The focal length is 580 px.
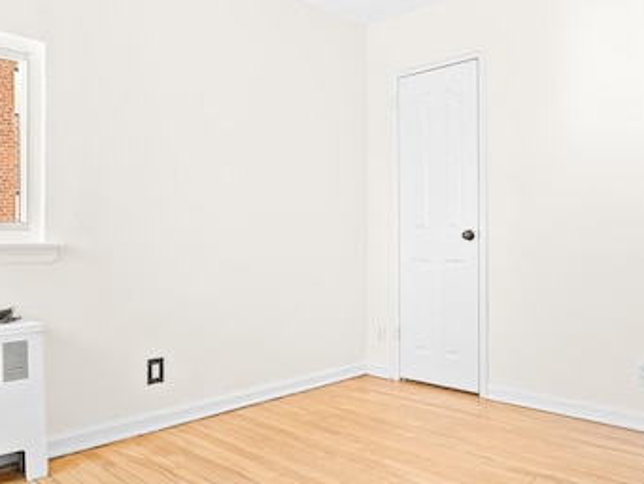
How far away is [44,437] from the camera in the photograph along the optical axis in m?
2.52

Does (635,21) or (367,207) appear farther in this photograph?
(367,207)

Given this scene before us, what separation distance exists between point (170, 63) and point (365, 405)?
2.26 metres

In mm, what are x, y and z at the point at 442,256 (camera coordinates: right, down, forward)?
(821, 93, 3849)

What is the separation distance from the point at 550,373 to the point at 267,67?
252 cm

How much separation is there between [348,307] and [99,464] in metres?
2.00

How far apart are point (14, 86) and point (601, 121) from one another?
2.99 metres

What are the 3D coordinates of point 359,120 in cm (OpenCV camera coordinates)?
(29, -91, 426)

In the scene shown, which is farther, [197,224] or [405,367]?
[405,367]

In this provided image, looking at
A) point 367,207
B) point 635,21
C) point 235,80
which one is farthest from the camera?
point 367,207

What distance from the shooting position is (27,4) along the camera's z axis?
8.75 feet

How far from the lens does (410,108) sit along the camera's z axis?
403cm

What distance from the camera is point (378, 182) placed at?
4.25 meters

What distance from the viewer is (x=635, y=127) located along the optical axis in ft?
9.64

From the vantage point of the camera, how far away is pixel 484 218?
3.58 metres

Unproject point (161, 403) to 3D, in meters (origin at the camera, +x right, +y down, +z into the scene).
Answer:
(-0.84, 0.85, 3.14)

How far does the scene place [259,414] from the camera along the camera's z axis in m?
3.33

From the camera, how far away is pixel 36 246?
2658mm

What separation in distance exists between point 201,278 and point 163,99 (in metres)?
1.01

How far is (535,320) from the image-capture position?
11.0ft

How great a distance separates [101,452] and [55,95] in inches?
66.3

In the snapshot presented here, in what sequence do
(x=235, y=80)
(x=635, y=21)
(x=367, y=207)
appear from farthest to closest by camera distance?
(x=367, y=207) > (x=235, y=80) > (x=635, y=21)
